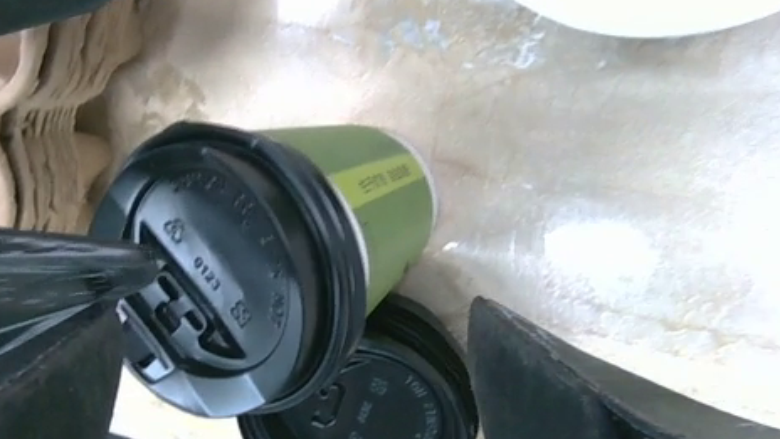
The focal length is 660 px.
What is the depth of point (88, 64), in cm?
27.3
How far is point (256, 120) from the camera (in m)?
0.304
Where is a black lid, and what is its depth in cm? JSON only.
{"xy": [247, 320], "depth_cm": 17.9}
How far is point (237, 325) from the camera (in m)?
0.181
